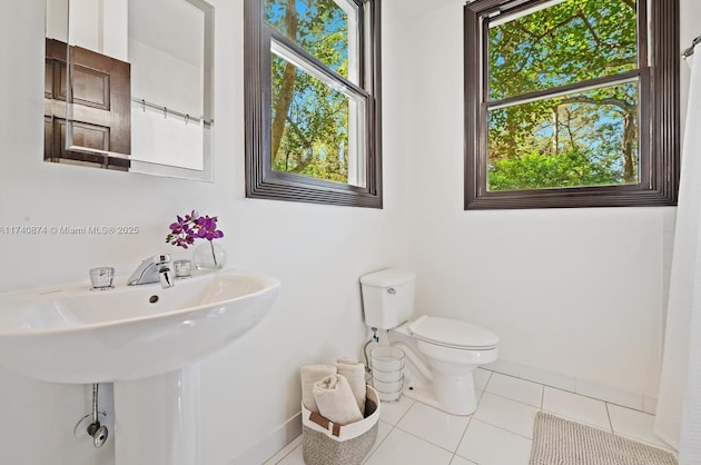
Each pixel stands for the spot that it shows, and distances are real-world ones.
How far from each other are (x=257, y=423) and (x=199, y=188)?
94 centimetres

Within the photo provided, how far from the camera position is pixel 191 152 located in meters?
1.01

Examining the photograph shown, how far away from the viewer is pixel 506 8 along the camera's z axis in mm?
2031

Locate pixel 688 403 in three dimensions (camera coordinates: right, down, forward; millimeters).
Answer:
(1311, 664, 1193)

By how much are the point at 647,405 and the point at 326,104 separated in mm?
2344

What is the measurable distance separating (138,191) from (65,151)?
0.59ft

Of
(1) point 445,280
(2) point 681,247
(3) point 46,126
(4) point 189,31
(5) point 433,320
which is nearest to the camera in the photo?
(3) point 46,126

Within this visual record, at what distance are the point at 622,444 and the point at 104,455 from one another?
1.98m

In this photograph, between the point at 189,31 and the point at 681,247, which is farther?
the point at 681,247

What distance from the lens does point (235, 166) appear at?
114cm

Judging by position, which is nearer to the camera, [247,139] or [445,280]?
[247,139]

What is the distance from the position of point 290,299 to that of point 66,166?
88cm

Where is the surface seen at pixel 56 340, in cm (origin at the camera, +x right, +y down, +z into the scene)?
(-43, 16, 46)

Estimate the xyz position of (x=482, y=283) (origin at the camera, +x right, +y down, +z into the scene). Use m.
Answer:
(0.88, 0.34, 2.05)

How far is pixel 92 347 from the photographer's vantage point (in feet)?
1.59

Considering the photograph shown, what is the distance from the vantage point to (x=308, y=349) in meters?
1.46

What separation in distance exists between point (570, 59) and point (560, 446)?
2.10 m

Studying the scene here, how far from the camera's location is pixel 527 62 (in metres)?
1.99

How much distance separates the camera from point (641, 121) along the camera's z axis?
1.64 meters

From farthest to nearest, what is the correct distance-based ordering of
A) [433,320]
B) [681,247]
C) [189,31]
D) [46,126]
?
[433,320] > [681,247] > [189,31] > [46,126]

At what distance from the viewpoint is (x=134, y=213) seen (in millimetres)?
880

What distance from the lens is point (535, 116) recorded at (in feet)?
6.44

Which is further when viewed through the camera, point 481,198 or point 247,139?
point 481,198
